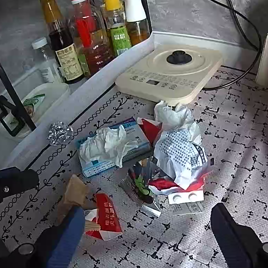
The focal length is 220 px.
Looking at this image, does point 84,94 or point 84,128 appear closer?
point 84,128

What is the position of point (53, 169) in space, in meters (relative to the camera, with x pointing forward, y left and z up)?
(0.331, 0.133, -0.057)

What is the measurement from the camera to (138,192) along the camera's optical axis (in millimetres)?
247

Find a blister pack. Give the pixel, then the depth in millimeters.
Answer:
(187, 197), 232 millimeters

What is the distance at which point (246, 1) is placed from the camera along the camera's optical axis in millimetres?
344

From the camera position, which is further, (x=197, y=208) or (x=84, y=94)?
(x=84, y=94)

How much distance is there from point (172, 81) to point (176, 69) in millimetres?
48

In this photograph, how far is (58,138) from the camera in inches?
13.83

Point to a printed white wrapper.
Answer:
(182, 151)

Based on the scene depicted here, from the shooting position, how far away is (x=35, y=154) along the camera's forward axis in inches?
14.40

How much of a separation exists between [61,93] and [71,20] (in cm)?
16.9

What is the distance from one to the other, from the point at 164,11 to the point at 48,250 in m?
0.565

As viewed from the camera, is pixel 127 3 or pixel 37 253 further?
pixel 127 3

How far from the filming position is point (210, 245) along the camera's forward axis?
0.671 ft

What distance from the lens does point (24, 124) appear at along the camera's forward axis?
1.264 feet

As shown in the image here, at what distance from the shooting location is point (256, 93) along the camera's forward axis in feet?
1.219

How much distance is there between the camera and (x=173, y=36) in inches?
20.39

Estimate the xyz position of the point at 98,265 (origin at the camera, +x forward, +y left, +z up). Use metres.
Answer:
(0.211, 0.044, -0.149)

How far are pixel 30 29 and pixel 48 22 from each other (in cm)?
9.9
